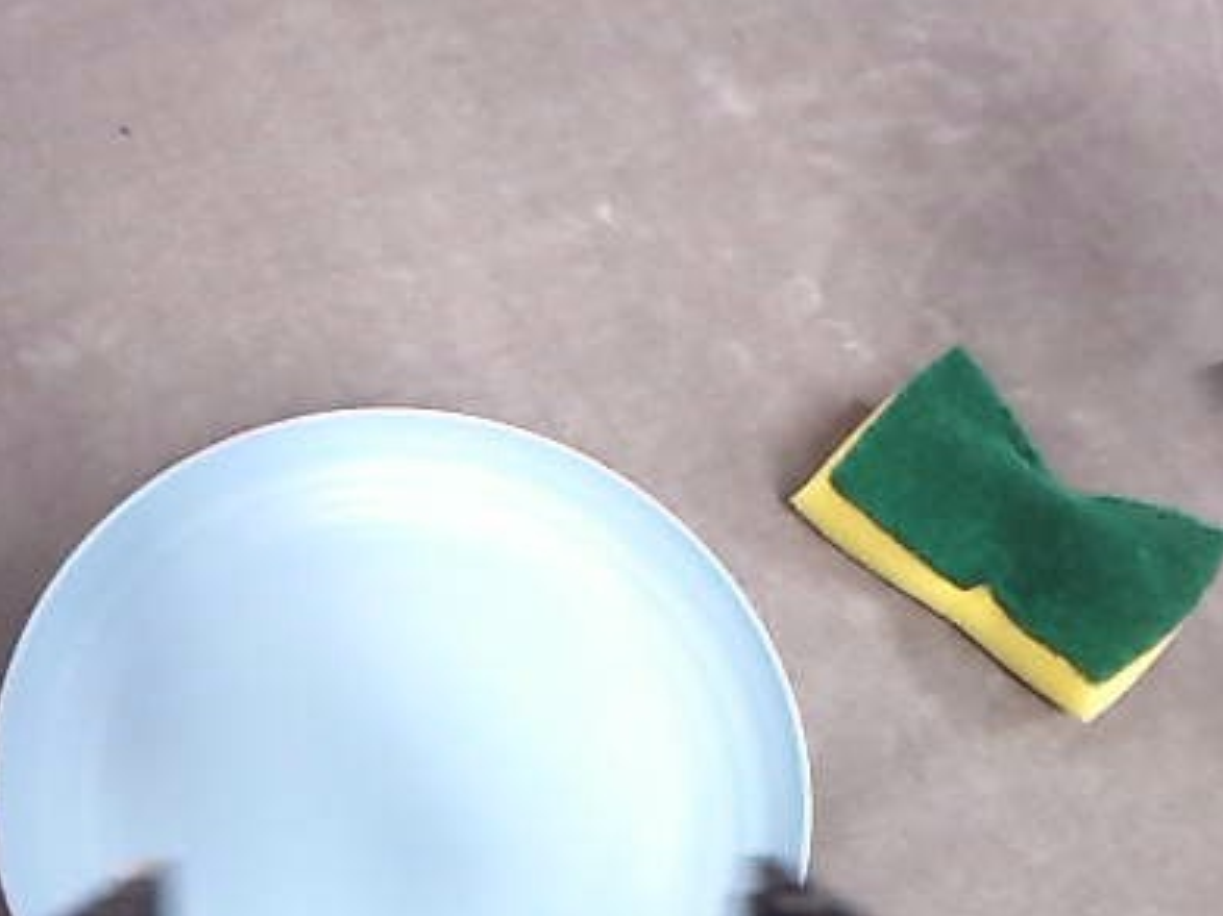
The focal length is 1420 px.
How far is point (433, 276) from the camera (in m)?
0.448
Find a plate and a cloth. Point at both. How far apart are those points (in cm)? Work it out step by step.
Plate: pixel (401, 792), depth ≈ 36.5 cm
Cloth: pixel (1018, 529), depth ≈ 39.4 cm
Gap across the image ≈ 18.3 cm
Depth gap = 39.4 − 36.5 = 2.9 cm
Straight-line distance = √(gap across the image² + depth gap²) = √(18.3² + 2.9²) = 18.5 cm
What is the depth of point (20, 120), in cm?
45.2
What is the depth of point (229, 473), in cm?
37.9
